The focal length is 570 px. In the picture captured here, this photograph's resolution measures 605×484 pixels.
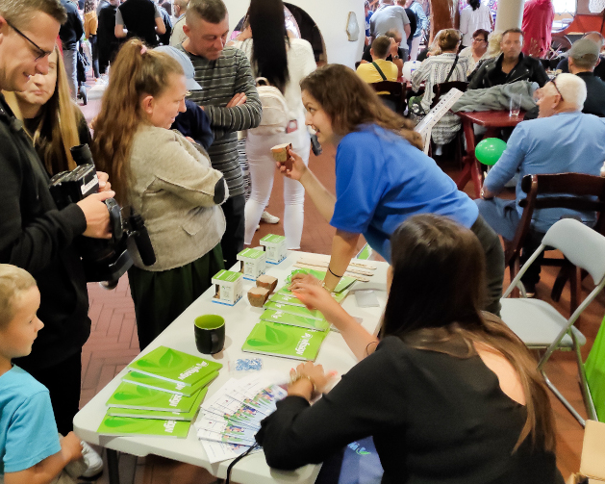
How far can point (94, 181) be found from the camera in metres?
1.72

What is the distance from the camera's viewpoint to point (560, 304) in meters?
3.90

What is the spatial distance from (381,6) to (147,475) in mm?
11471

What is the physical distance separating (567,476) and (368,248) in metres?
1.34

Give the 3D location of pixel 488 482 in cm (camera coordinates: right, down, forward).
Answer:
(38, 50, 120)

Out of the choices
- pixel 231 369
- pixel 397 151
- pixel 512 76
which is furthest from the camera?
pixel 512 76

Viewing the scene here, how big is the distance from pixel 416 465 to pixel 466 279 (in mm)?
416

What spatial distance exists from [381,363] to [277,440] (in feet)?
1.08

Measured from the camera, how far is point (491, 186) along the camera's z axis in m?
3.83

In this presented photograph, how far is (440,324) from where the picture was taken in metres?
1.29

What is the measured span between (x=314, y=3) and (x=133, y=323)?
6.19m

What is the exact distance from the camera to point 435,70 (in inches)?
266

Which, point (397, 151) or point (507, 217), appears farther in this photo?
point (507, 217)

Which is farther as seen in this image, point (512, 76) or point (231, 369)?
point (512, 76)

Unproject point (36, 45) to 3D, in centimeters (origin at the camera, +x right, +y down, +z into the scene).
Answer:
(-67, -50, 139)

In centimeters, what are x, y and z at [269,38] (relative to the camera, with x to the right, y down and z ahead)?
(-21, -127, 351)

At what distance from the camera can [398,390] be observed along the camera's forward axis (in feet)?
3.91

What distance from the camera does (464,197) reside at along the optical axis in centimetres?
229

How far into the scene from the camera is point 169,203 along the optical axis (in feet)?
7.20

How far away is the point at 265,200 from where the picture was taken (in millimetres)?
4150

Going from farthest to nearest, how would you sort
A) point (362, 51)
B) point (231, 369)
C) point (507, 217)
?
1. point (362, 51)
2. point (507, 217)
3. point (231, 369)

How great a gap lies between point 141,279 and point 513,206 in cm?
256

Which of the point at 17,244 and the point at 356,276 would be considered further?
the point at 356,276
